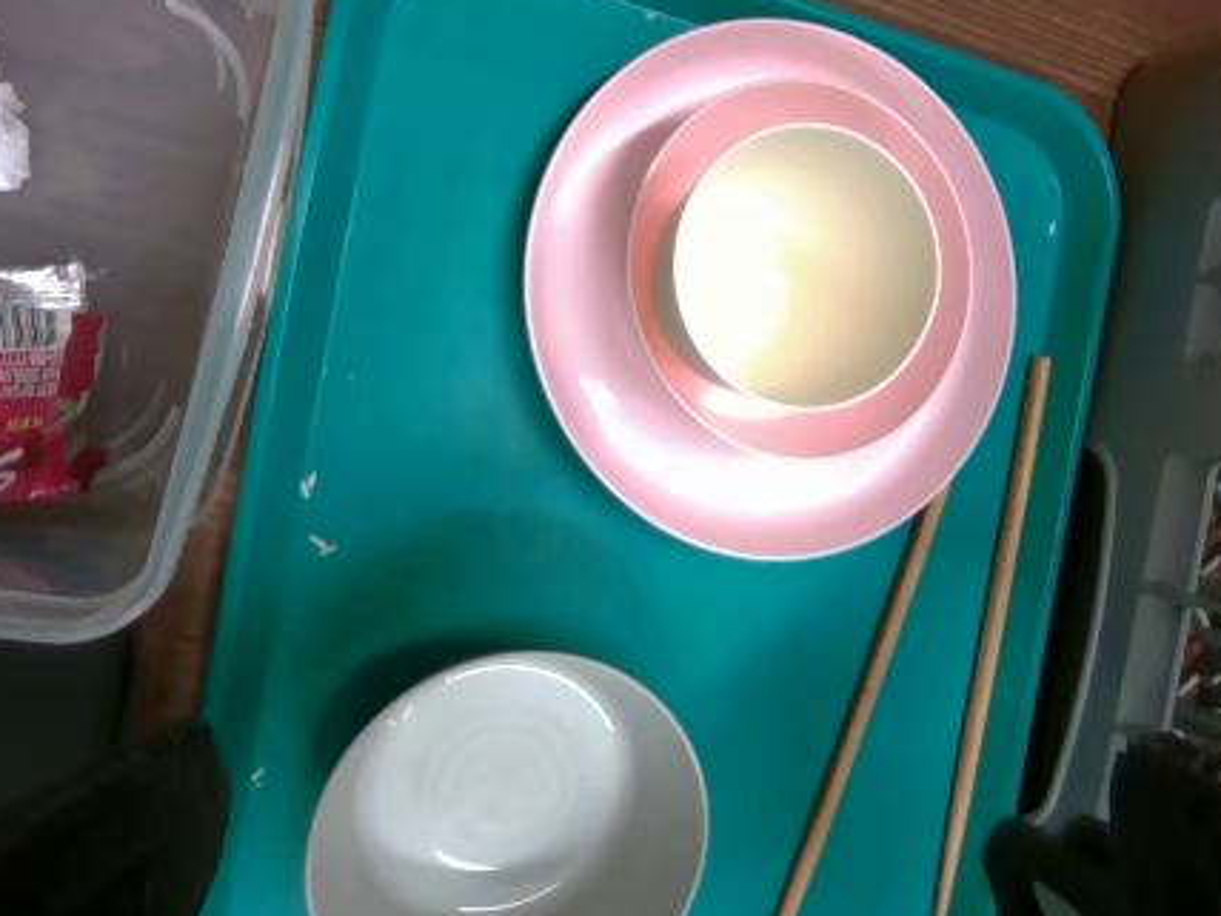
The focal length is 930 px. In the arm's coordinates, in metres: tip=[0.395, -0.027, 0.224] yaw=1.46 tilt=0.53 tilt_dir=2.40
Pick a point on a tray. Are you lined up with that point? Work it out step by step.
Tray: pixel (489, 555)
Where the gripper would land: (451, 514)
Error right in the image ≈ 0.013 m
Error up in the image ≈ -0.014 m
Image right, in the arm's axes = (cos(yaw), sin(yaw)) = (cos(1.46), sin(1.46)) = (0.111, 0.994)
Image up, in the arm's axes = (-sin(yaw), cos(yaw)) = (-0.994, 0.111)
Move = error right * image right + error up * image up = 0.013 * (0.111, 0.994) + (-0.014) * (-0.994, 0.111) = (0.015, 0.011) m
New position = tip + move = (0.395, -0.027) + (0.015, 0.011) = (0.410, -0.016) m
Length of the move = sqrt(0.015^2 + 0.011^2) = 0.019 m
Lined up (within 0.02 m)? 0.019 < 0.02, so yes
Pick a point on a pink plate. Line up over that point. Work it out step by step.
Pink plate: pixel (757, 506)
Where the gripper would land: (451, 514)
Error right in the image ≈ 0.106 m
Error up in the image ≈ 0.002 m
Image right, in the arm's axes = (cos(yaw), sin(yaw)) = (cos(1.46), sin(1.46)) = (0.111, 0.994)
Image up, in the arm's axes = (-sin(yaw), cos(yaw)) = (-0.994, 0.111)
Move = error right * image right + error up * image up = 0.106 * (0.111, 0.994) + 0.002 * (-0.994, 0.111) = (0.010, 0.106) m
New position = tip + move = (0.395, -0.027) + (0.010, 0.106) = (0.405, 0.079) m
Length of the move = sqrt(0.010^2 + 0.106^2) = 0.106 m
Lined up to begin with (within 0.02 m)? 0.106 >= 0.02, so no
